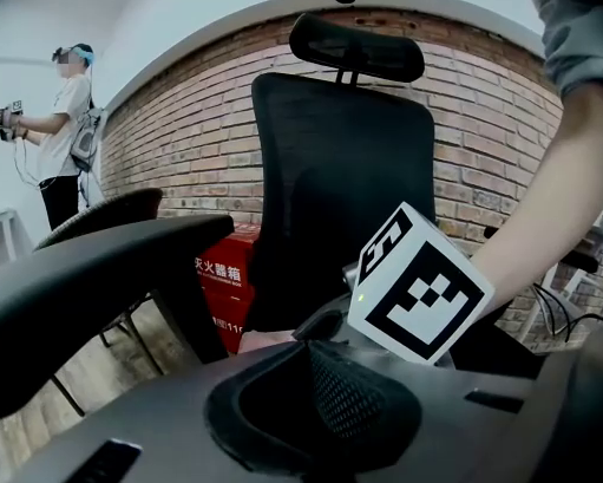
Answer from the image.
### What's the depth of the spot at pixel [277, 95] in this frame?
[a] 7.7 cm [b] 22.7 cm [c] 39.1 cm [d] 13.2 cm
[c]

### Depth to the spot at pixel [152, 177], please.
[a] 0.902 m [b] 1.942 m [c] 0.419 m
[a]

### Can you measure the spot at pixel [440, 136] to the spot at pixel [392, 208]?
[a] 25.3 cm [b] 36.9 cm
[b]

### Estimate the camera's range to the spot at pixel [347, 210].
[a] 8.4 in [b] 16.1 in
[b]

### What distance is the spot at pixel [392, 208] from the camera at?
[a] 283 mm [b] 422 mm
[b]

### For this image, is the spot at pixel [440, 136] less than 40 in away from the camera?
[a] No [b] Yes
[b]

